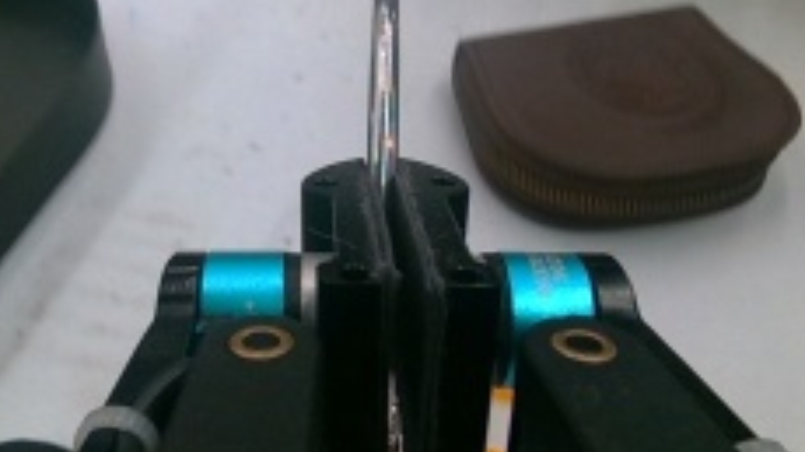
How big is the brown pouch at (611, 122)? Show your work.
True span ≈ 11.2 cm
Opposite edges: (470, 144), (791, 95)
Span in pixels = √((791 - 470)² + (144 - 95)²) = 325 px
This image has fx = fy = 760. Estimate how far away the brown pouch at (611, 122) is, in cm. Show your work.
Distance from the camera = focal length × true span / span in pixels = 760 × 11.2 / 325 = 26.2 cm
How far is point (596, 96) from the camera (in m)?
0.254
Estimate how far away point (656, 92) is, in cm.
25.7
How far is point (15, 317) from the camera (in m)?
0.226
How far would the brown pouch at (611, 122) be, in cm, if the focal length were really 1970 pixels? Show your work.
Distance from the camera = focal length × true span / span in pixels = 1970 × 11.2 / 325 = 67.9 cm
